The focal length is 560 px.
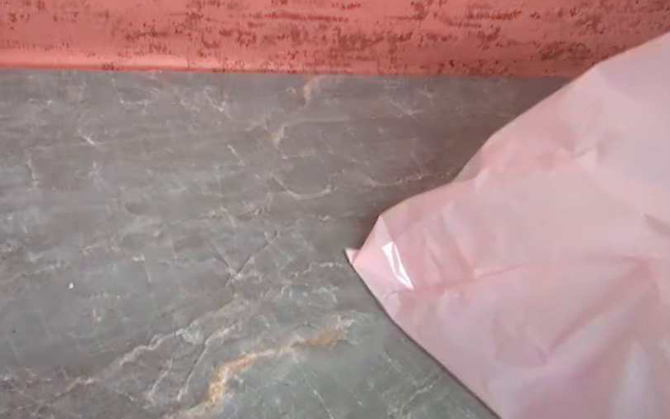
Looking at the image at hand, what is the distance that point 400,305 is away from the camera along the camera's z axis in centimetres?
32.5

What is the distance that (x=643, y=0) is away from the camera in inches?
23.74

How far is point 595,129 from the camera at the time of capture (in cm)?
28.7

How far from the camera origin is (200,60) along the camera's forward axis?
48.5 centimetres

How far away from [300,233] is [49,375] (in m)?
0.169

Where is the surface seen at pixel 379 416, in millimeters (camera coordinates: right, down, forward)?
(17, 89, 284)

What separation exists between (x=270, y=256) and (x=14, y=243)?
148 mm

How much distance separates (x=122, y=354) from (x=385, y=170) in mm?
230

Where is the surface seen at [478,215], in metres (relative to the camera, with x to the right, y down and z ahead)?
(0.063, 0.002, 0.303)

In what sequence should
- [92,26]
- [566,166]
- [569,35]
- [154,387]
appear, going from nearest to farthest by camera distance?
[154,387] → [566,166] → [92,26] → [569,35]

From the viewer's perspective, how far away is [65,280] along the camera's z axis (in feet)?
0.901

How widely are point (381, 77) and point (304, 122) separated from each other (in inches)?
4.27

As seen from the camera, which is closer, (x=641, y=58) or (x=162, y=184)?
(x=641, y=58)

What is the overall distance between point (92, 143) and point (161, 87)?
90 mm

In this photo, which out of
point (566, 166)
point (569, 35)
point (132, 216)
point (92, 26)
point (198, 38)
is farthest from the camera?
point (569, 35)

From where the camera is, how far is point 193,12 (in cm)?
45.5

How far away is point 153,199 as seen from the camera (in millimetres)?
337

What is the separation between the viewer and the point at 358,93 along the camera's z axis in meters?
0.491

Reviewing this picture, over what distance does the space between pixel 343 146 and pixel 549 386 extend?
0.666 ft

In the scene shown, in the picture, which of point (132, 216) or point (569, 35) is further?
point (569, 35)

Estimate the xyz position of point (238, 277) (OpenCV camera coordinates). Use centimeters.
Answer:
(-5.4, 3.6, 31.4)

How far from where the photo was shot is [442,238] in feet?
1.037

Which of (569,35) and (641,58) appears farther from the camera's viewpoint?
(569,35)
